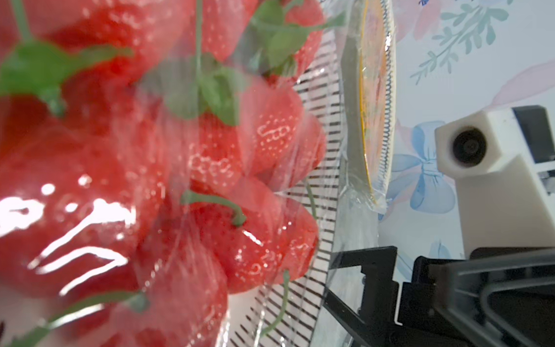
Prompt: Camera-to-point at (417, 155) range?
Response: 638 mm

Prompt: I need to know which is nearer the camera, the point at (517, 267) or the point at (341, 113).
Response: the point at (517, 267)

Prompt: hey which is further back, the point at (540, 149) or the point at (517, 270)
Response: the point at (540, 149)

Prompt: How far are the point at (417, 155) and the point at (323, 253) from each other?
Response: 499 mm

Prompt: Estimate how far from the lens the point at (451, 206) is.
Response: 635 mm

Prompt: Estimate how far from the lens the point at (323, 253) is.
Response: 187 mm

